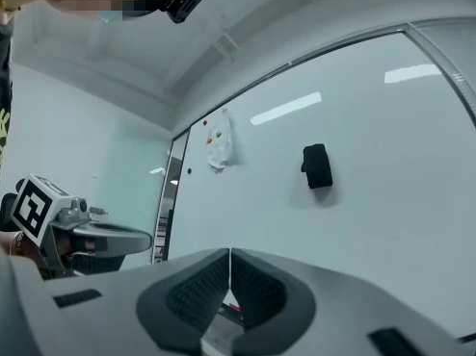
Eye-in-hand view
- Let's figure out how wide the eraser @ 315,166 is. (in cm) Round it.
- 7 centimeters
- From this vantage point, how far off is the eraser @ 315,166 (cm)? Round it.
- 32 centimeters
